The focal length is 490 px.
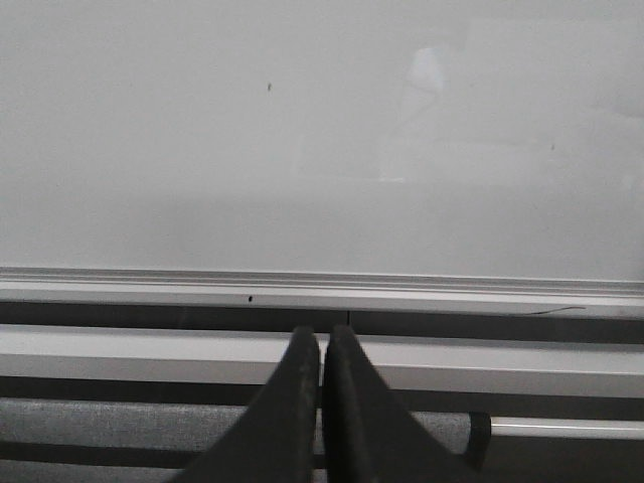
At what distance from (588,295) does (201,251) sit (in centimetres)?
19.4

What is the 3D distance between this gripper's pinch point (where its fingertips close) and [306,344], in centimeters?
1.9

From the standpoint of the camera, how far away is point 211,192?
231 millimetres

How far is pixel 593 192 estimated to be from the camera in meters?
0.219

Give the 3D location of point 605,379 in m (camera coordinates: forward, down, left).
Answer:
(0.270, 0.085, -0.152)

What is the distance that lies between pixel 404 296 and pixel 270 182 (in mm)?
90

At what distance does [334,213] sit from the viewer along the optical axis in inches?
9.09

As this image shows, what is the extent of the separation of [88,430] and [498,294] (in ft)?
0.915

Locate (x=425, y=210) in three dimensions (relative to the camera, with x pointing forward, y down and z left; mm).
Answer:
(227, -5, -47)

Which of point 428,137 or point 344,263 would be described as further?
point 344,263

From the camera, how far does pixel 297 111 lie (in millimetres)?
210

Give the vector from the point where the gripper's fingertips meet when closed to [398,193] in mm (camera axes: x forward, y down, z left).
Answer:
(108, -46, -35)

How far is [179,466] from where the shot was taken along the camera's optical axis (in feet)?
1.142

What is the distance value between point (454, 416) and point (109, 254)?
8.72 inches

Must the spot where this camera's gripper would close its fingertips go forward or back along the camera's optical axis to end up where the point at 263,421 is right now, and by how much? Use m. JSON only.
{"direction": "back", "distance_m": 0.042}

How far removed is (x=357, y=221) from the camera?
232 millimetres

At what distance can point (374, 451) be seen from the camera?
67 millimetres

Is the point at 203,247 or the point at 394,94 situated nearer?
the point at 394,94

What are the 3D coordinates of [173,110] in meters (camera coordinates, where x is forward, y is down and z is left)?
(0.215, -0.048, 0.064)

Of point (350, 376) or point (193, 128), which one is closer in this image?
point (350, 376)

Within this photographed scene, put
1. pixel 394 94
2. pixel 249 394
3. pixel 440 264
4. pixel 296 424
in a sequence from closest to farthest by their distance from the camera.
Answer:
pixel 296 424 → pixel 394 94 → pixel 440 264 → pixel 249 394

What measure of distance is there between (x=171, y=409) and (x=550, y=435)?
240 millimetres

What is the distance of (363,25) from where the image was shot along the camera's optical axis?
190 mm

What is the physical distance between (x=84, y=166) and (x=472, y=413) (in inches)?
10.10

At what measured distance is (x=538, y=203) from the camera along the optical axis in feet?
0.736

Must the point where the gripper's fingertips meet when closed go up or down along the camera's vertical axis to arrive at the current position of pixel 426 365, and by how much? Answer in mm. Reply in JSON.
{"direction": "down", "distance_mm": 48}

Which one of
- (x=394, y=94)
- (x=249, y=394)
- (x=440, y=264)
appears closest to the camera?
(x=394, y=94)
